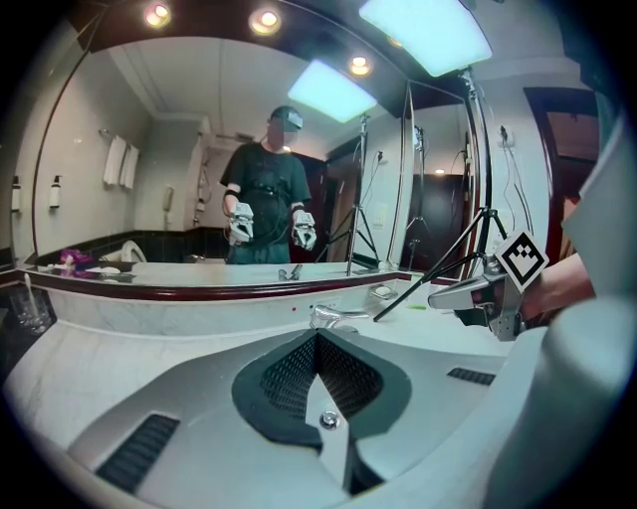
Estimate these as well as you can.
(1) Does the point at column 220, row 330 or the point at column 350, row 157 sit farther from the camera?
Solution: The point at column 350, row 157
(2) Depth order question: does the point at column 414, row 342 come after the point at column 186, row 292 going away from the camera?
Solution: Yes
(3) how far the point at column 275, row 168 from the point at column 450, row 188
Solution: 104.4 cm
